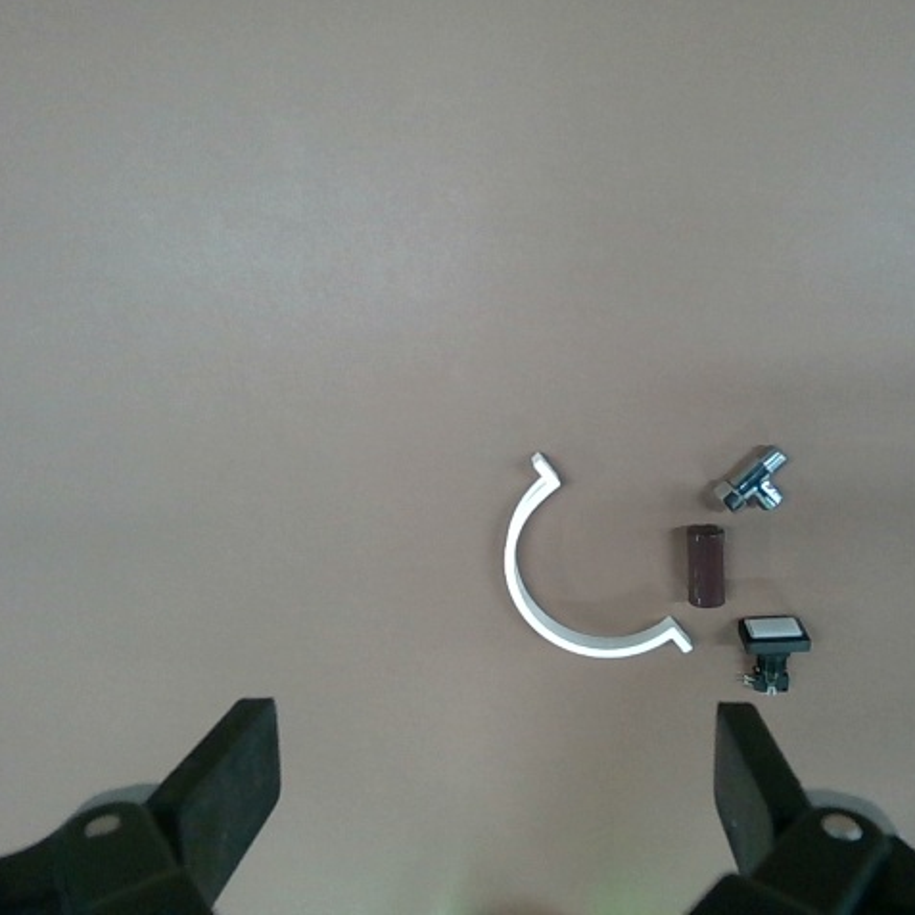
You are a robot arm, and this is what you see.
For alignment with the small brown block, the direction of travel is right.
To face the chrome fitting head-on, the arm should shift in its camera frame up.
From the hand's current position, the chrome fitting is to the right.
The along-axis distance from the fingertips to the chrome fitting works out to 0.415 metres.
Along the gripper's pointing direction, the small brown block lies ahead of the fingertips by 0.415 metres.
